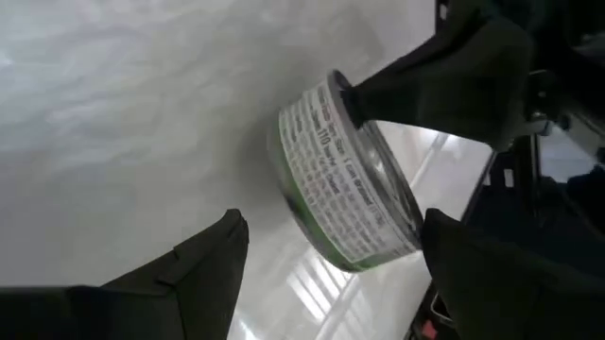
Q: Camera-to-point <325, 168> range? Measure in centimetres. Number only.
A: 11.1
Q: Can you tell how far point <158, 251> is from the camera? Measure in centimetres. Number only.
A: 11.6
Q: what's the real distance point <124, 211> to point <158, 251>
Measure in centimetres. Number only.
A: 2.1
